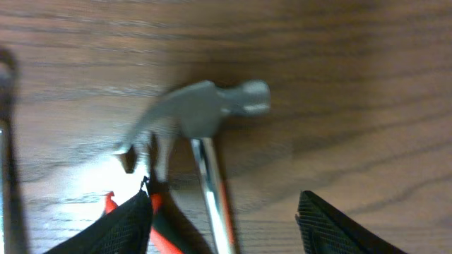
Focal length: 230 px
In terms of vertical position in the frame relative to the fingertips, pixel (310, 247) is further down.
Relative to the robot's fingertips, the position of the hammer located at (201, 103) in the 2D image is higher.
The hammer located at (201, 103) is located 2 inches from the end effector's fingertips.
